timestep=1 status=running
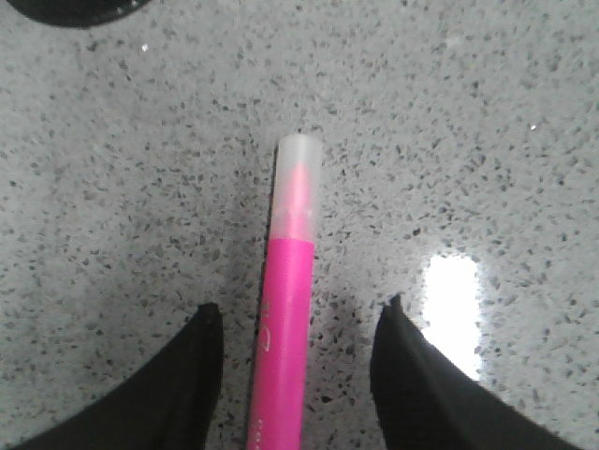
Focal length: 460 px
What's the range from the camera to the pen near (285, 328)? 14cm.
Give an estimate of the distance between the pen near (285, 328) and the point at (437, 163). 8cm.
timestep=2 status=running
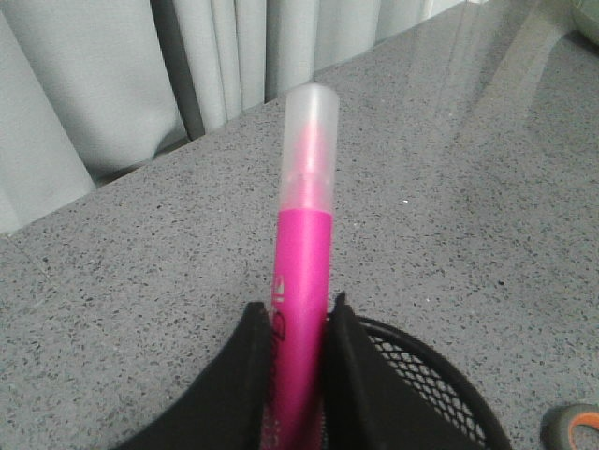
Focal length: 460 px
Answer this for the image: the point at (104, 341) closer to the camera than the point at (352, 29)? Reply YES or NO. YES.
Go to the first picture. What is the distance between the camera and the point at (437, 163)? 16cm.
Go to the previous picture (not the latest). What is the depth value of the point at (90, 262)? 16cm.
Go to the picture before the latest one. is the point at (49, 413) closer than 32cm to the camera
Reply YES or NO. YES.
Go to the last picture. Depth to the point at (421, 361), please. 12cm.
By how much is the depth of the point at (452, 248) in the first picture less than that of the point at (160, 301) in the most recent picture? 11cm.
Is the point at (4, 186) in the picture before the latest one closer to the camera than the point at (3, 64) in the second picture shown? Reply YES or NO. YES.
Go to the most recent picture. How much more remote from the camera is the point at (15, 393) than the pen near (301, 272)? 11cm.
